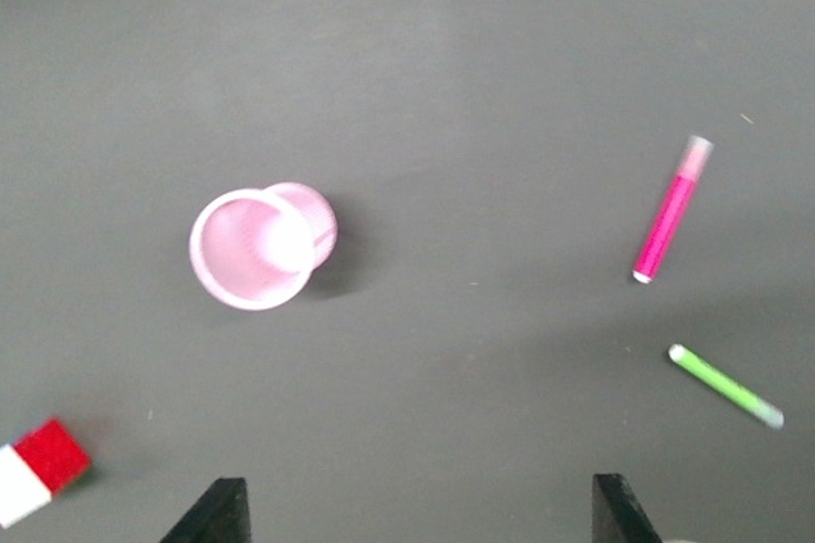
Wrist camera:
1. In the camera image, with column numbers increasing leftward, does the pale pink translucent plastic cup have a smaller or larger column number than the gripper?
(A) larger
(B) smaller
(A) larger
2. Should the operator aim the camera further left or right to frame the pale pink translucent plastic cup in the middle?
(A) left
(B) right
(A) left
